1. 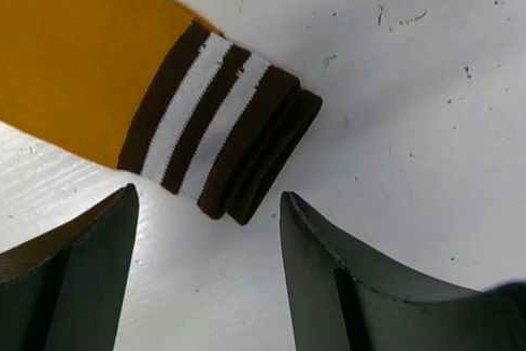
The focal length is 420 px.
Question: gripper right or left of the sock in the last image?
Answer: Right.

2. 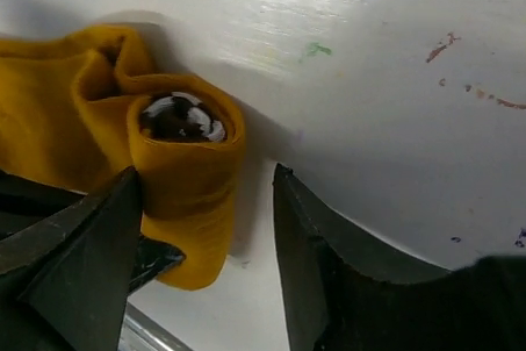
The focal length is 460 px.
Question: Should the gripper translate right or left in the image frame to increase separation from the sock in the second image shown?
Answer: Right.

